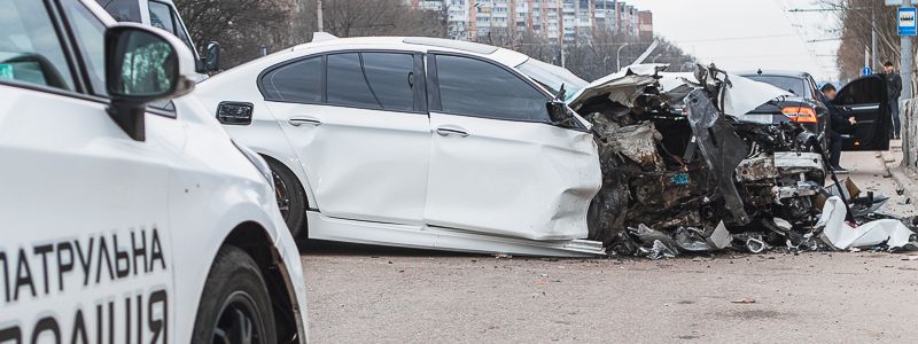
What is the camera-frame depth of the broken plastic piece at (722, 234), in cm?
879.7
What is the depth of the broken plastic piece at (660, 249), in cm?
879.7
